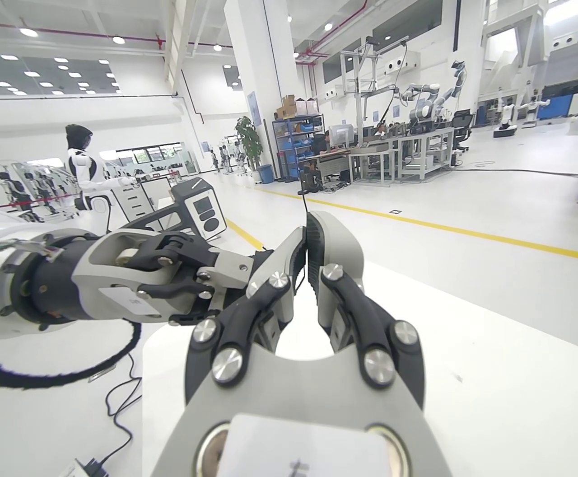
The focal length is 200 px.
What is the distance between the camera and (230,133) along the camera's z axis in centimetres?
671.0

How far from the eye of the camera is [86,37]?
5.07 m

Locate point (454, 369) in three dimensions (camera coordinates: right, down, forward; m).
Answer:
(0.242, 0.239, 0.329)

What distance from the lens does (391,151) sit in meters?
3.74

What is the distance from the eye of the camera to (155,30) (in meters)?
5.60

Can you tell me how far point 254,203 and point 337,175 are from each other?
2054mm

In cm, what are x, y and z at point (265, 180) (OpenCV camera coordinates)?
(-112.1, -116.1, 553.7)

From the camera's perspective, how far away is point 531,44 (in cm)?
462.6

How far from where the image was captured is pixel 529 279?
53.24 inches

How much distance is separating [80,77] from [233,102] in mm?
3836

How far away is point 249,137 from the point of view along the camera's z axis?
16.690 ft

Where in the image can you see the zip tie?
(304,202)

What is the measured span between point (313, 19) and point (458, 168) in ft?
17.65

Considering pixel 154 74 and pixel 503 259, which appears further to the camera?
pixel 154 74

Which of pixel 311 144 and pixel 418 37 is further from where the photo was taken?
pixel 418 37

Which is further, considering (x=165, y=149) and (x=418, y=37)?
(x=165, y=149)

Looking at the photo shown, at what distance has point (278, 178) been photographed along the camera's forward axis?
5.44m

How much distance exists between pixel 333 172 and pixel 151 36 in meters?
6.71
